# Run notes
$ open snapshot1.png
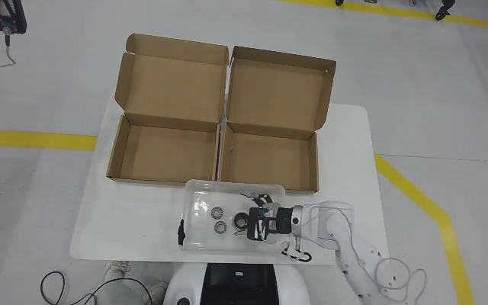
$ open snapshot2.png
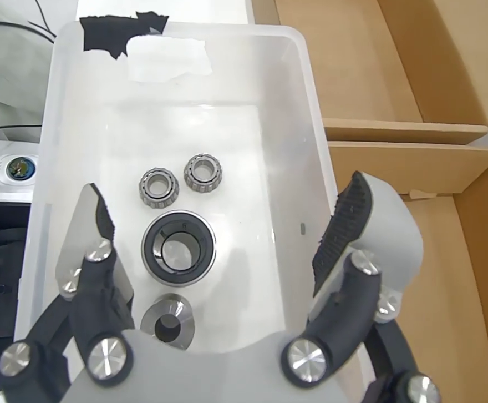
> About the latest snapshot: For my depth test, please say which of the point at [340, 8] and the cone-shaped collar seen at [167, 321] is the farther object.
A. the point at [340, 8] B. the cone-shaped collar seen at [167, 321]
A
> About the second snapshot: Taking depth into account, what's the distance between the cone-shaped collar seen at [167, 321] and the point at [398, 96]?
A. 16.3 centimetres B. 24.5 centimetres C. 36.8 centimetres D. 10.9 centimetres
C
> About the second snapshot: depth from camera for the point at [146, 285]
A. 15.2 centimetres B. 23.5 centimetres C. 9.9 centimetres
B
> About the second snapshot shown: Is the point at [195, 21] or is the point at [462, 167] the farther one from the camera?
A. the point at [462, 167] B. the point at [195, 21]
B
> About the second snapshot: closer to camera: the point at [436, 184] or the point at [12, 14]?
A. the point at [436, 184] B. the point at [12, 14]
A
